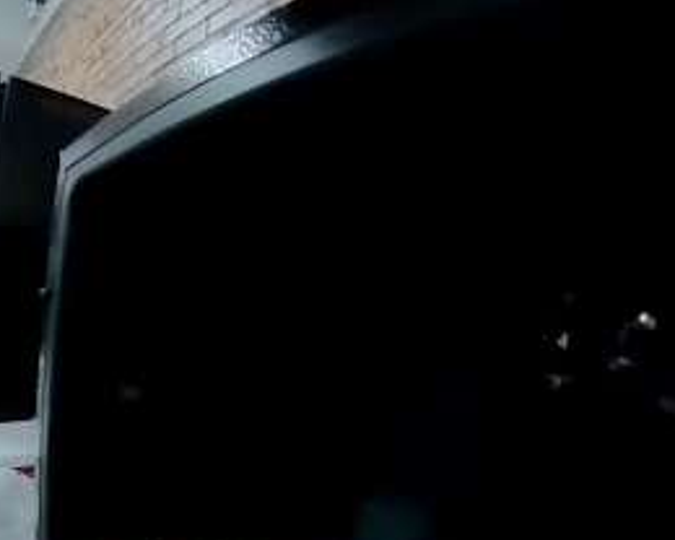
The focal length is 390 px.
> Taking 0.3 m as the threshold, is the surface at (48,395) beyond it from the camera?
A: Yes B: No
B
> Can you measure the surface at (48,395) to the surface at (45,364) (metres)?
0.022 m
> depth of the surface at (232,84)
A: 0.025 m B: 0.044 m C: 0.078 m D: 0.136 m
D
> How far is the surface at (40,196) from where the picture was taken?
A: 0.207 m B: 0.417 m C: 0.102 m
B
> Depth reading at the surface at (138,123)?
A: 0.092 m B: 0.172 m
B
> Between the surface at (22,491) and the surface at (232,84), how far is it?
A: 4.601 m B: 0.751 m C: 2.514 m D: 1.374 m
B
